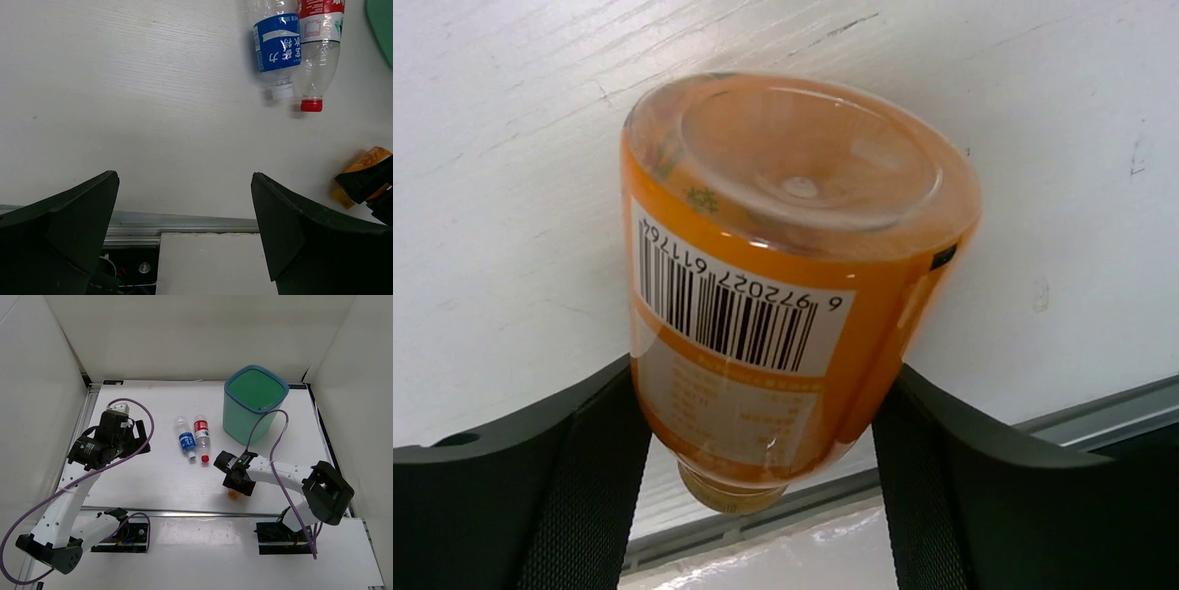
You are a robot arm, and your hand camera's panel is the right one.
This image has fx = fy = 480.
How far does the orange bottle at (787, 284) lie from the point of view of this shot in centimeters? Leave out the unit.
8.0
